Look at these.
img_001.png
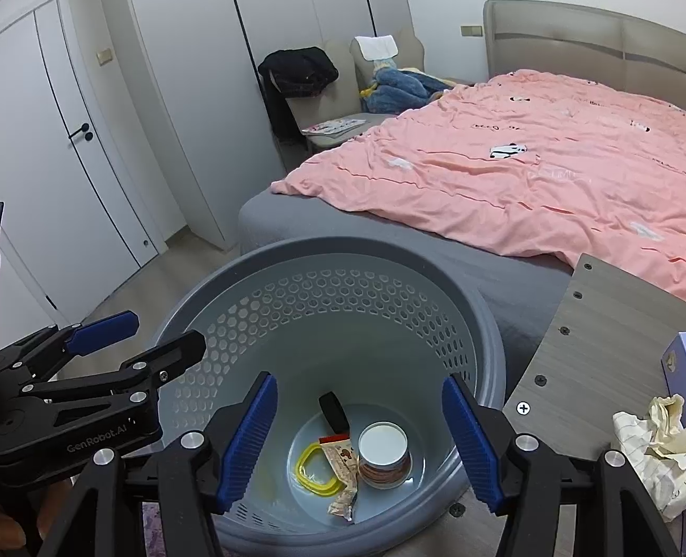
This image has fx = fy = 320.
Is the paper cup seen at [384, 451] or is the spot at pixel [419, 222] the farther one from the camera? the spot at pixel [419, 222]
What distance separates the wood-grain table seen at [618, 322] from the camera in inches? ~7.1 in
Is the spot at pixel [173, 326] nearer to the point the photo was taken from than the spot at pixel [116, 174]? yes
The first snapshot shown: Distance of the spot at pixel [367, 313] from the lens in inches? ~13.1 in
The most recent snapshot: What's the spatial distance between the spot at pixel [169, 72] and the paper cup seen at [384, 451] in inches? ~62.6 in
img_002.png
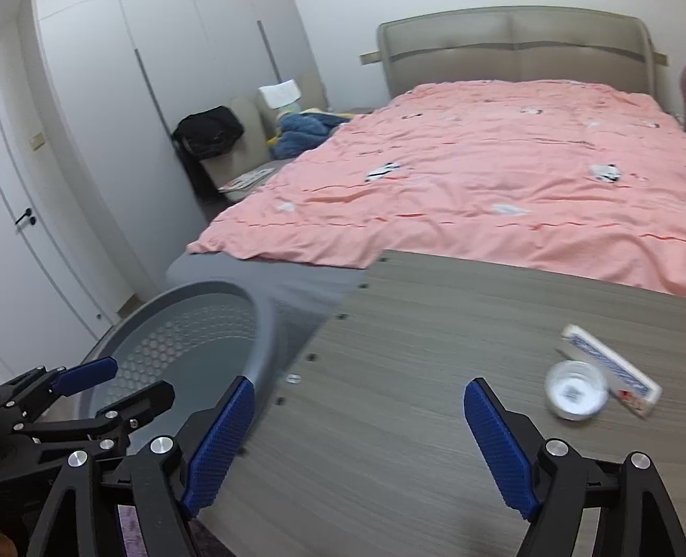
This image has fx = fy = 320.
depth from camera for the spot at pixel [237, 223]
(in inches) ~34.2 in
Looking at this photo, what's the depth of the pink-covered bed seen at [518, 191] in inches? ~22.4 in
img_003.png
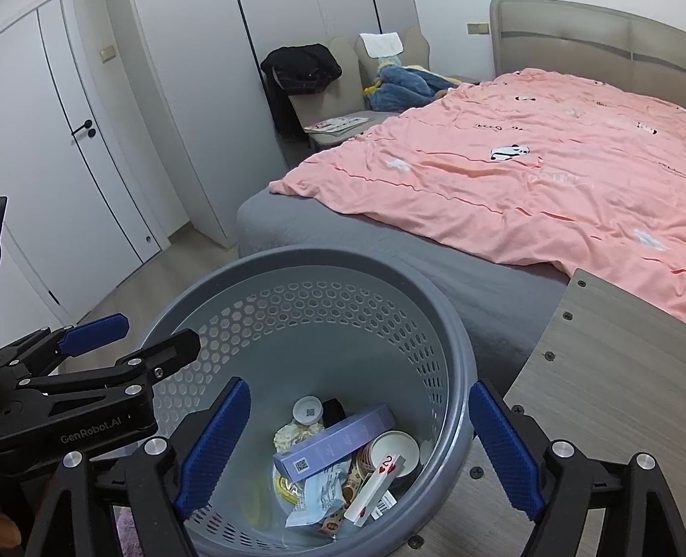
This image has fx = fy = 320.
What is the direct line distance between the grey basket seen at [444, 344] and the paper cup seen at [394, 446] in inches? ~6.9 in
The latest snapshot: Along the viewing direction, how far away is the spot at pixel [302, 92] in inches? ~53.7 in
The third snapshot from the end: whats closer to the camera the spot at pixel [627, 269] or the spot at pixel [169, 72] the spot at pixel [627, 269]
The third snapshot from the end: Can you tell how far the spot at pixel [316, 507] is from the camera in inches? ~13.0 in
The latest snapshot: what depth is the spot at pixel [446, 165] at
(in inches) ~25.4 in
